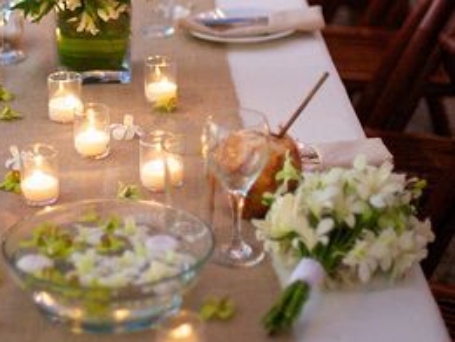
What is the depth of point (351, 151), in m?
2.316
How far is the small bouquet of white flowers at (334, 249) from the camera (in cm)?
194.6
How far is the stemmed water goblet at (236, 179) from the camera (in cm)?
206.8
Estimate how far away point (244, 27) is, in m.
3.023
